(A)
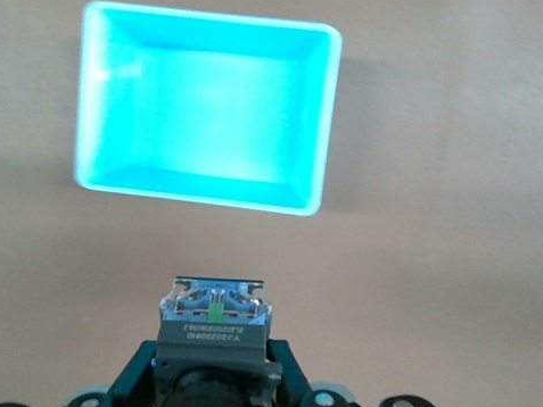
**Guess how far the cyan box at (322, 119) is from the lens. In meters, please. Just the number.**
0.260

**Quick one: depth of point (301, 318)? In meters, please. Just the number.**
0.344

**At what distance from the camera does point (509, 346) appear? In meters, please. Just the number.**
0.349

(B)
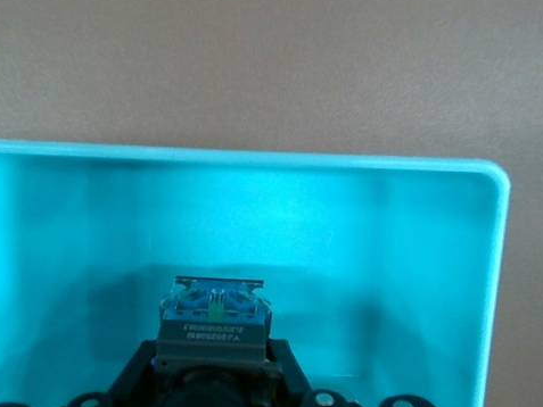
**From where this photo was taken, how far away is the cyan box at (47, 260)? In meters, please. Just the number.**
0.156

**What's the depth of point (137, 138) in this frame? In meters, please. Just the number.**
0.179

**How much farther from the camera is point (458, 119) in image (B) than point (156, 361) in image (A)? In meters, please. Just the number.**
0.051

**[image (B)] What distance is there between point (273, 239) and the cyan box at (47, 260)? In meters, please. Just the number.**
0.090

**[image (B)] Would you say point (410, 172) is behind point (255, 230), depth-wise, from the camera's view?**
No

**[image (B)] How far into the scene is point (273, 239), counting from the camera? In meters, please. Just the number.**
0.190

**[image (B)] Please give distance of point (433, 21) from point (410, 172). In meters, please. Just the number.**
0.064

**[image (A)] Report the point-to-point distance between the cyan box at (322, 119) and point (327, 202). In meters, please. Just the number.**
0.088

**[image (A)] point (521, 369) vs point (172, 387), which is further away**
point (521, 369)

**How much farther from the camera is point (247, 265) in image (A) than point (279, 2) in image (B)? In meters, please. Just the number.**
0.164

